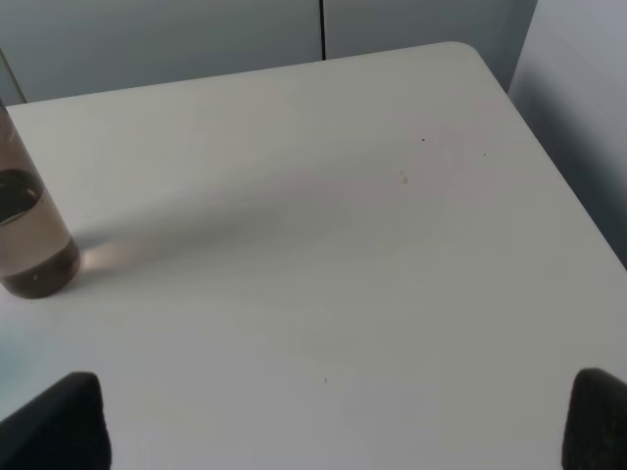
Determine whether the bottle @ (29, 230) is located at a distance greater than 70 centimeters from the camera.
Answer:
no
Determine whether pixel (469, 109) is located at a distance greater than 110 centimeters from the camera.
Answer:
no
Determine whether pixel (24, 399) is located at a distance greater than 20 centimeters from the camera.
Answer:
yes
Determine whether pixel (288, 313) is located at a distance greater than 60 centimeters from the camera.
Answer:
no
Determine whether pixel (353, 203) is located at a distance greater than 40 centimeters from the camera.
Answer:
yes
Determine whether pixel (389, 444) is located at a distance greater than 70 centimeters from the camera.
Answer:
no
